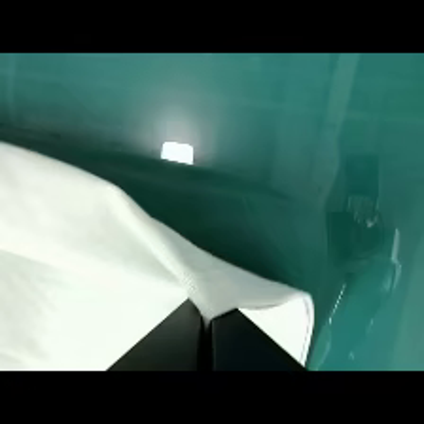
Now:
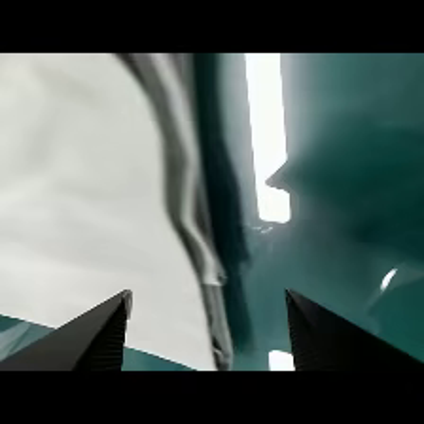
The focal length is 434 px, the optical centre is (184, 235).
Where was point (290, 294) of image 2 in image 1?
on the gripper
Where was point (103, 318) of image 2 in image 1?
on the gripper
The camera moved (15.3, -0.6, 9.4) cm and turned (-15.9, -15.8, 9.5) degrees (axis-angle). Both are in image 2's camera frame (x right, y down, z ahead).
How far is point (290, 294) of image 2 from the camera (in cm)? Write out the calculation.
Match in image 1: it moves with the camera, so can't triangulate
Depth by eye ≈ 16.0 cm
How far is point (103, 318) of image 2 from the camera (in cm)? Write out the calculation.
Match in image 1: it moves with the camera, so can't triangulate
Depth by eye ≈ 13.9 cm
